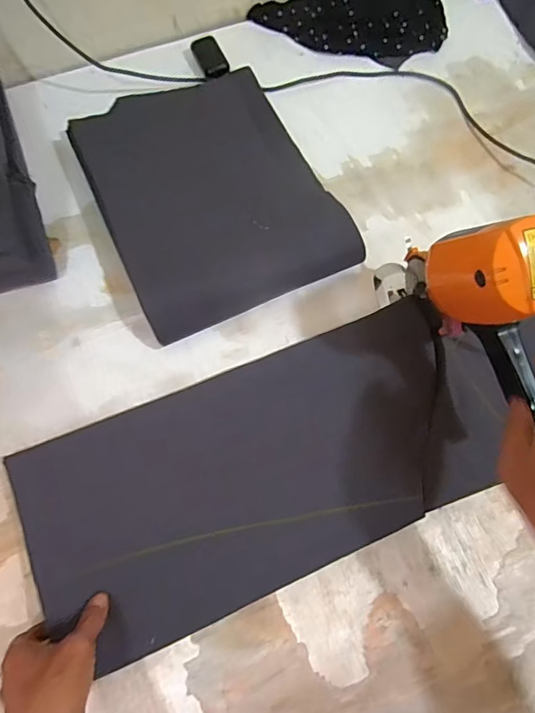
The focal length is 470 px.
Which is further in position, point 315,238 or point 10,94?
point 10,94

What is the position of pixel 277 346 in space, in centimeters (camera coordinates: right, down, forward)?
(1.4, -1.3, 63.5)

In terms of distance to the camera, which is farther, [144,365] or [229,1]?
[229,1]

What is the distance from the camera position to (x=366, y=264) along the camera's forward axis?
2.225 feet

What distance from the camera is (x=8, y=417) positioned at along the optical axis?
602mm

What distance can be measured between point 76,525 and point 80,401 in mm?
155

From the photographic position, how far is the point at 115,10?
2.476 ft

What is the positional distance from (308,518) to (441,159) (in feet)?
1.933

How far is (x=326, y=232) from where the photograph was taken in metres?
0.632

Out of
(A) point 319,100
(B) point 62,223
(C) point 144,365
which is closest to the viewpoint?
(C) point 144,365

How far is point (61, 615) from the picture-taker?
479mm

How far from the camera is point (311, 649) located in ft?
1.667

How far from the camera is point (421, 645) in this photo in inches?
19.96

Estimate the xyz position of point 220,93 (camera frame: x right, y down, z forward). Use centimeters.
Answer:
(-6.8, -38.5, 70.3)

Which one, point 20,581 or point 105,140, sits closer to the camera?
point 20,581

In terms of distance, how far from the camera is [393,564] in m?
0.537

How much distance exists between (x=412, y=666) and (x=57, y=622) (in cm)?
37.0

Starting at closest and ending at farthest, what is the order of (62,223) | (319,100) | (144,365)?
(144,365) → (62,223) → (319,100)

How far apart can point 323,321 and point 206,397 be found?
7.36 inches

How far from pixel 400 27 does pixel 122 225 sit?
1.984ft

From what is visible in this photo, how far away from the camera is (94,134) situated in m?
0.668

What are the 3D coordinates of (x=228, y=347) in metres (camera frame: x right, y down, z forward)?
(-0.051, -0.012, 0.632)

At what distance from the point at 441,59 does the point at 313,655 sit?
0.927 metres
